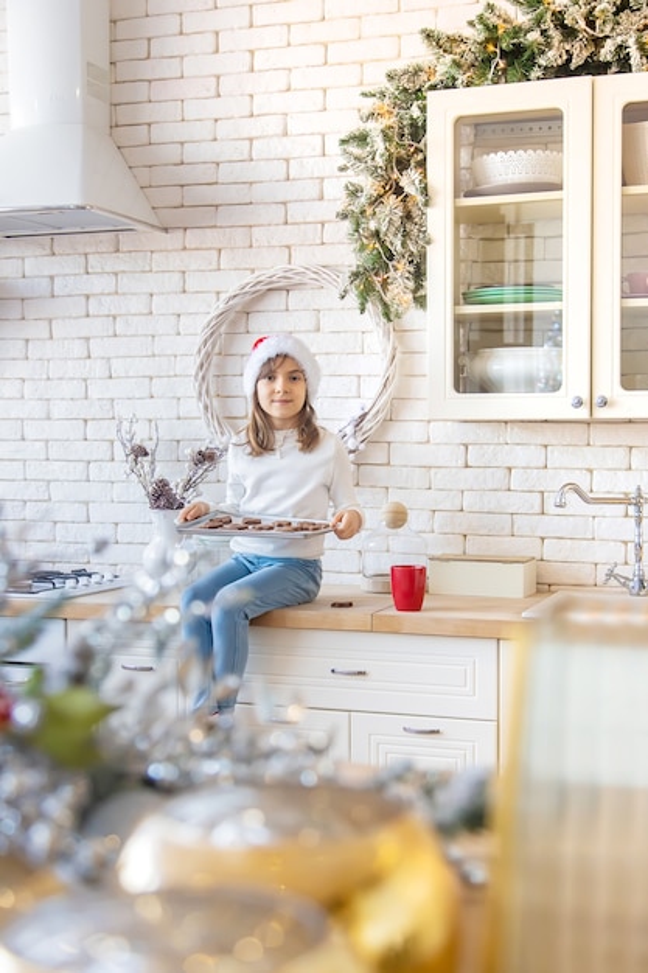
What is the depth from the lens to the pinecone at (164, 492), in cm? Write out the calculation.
Edge pixels: (149, 503), (184, 503)
True size across the view: about 10.0 cm
Size in the image = 184 - 149 = 35 px
Focal length: about 1310 px
Distance = focal length * true size / size in the image = 1310 * 10.0 / 35 = 374.3 cm
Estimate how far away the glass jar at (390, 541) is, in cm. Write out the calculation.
Edge pixels: (389, 502), (389, 592)
True size across the view: about 25.3 cm
Size in the image = 592 - 502 = 90 px
Distance = focal length * true size / size in the image = 1310 * 25.3 / 90 = 368.3 cm
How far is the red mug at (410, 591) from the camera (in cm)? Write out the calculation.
Edge pixels: (408, 564), (408, 612)
True size across the view: about 11.7 cm
Size in the image = 612 - 564 = 48 px
Distance = focal length * true size / size in the image = 1310 * 11.7 / 48 = 319.3 cm
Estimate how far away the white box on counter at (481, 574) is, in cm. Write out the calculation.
Edge pixels: (427, 576), (536, 578)
True size across the view: about 29.1 cm
Size in the image = sqrt((536 - 427)^2 + (578 - 576)^2) = 109 px
Distance = focal length * true size / size in the image = 1310 * 29.1 / 109 = 349.7 cm
